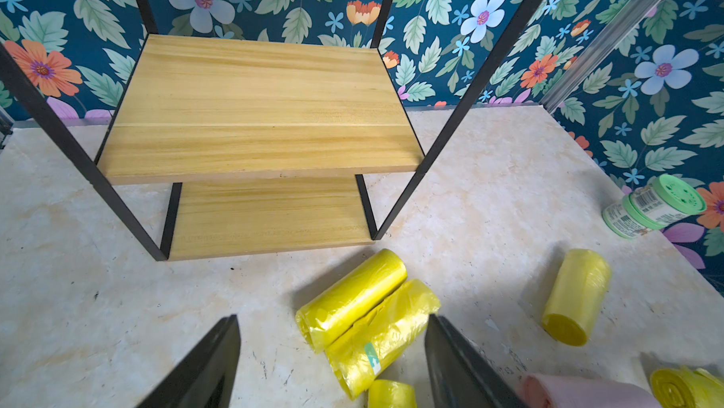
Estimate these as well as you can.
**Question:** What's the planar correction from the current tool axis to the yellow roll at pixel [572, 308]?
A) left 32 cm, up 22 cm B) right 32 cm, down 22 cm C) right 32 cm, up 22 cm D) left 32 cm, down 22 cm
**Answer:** B

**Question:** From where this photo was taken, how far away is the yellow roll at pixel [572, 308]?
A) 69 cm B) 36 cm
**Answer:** B

